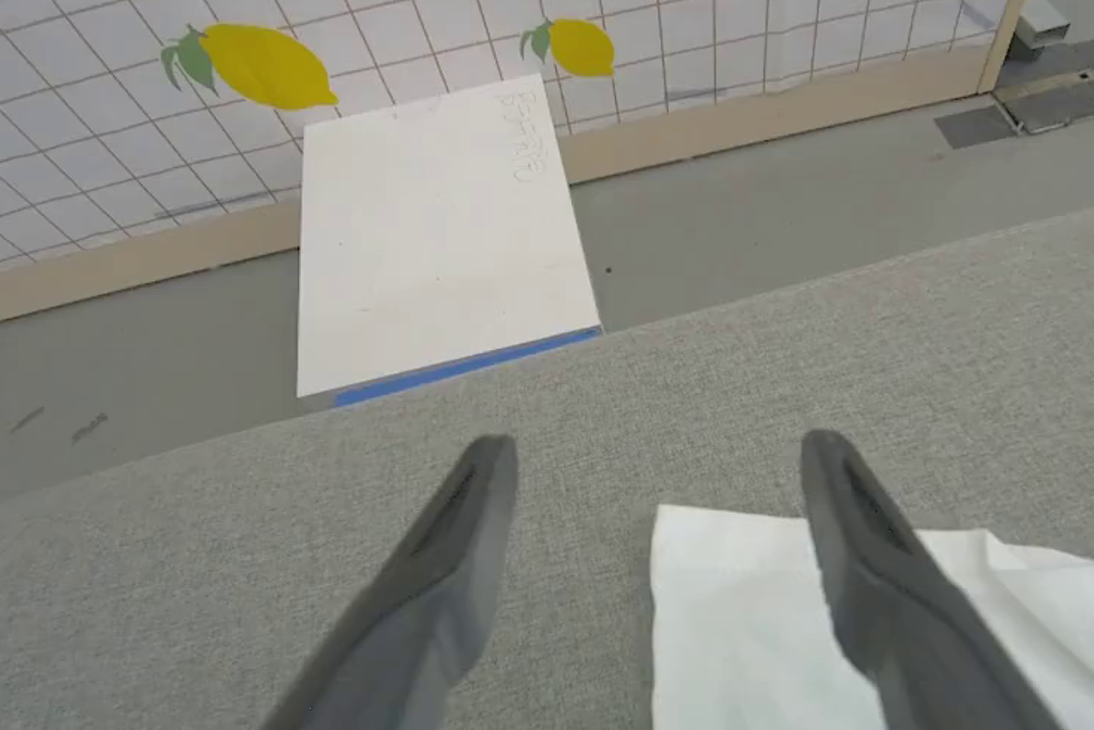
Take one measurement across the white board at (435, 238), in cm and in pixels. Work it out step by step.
Real size: about 22.0 cm
Edges: (299, 272), (572, 205)
Size in pixels = sqrt((572 - 299)^2 + (272 - 205)^2) = 281 px
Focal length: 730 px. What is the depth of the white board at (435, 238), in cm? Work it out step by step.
Depth = focal length * real size / size in pixels = 730 * 22.0 / 281 = 57.2 cm
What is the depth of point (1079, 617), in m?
0.176
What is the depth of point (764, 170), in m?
0.756
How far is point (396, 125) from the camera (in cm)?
63.7
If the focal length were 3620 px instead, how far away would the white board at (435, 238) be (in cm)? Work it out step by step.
Depth = focal length * real size / size in pixels = 3620 * 22.0 / 281 = 283.4 cm
